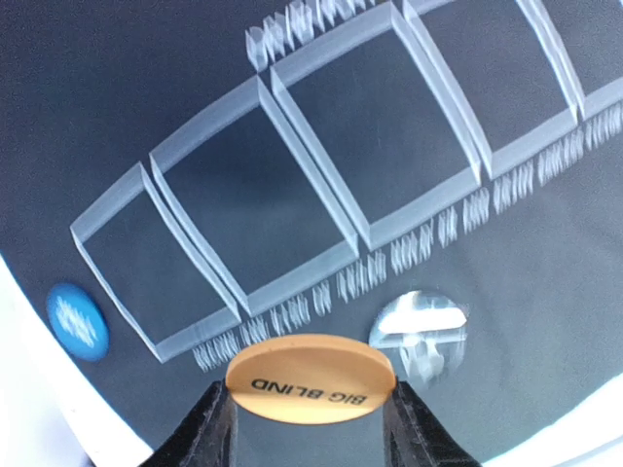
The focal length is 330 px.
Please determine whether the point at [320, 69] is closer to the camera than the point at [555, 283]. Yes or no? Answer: yes
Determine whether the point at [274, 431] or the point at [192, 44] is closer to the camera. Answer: Should be the point at [192, 44].
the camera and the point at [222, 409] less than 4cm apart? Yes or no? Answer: no
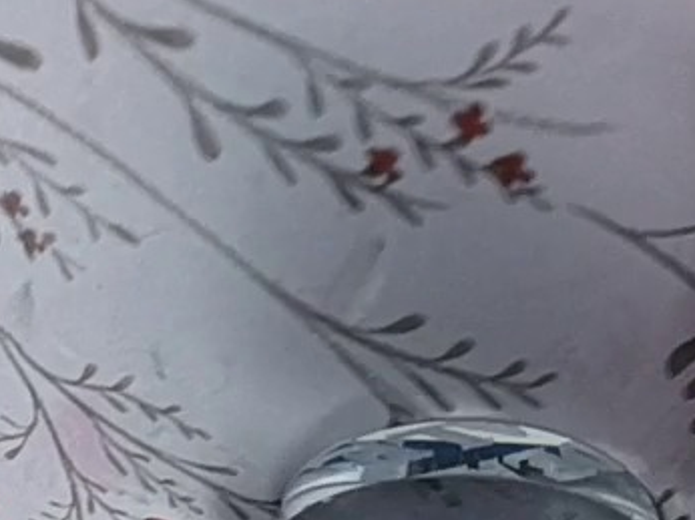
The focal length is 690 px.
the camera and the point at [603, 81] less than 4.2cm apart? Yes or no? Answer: no
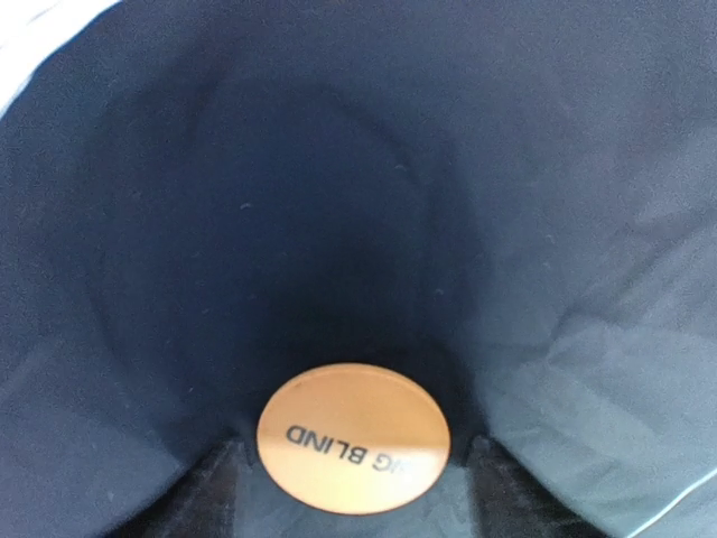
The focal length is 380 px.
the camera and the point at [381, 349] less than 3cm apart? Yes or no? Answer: no
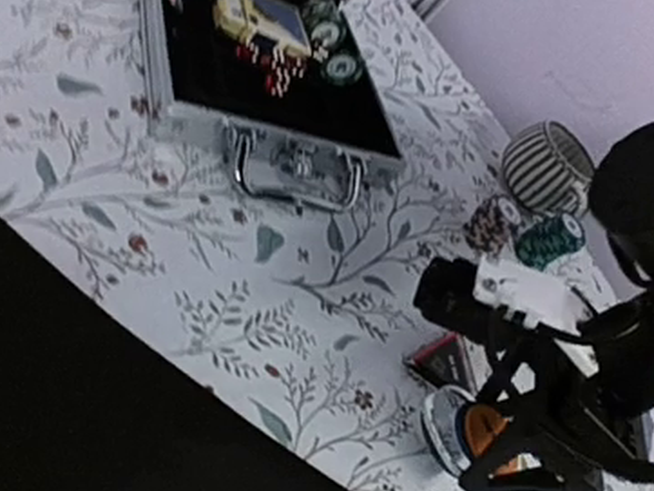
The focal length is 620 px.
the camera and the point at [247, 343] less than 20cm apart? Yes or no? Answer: no
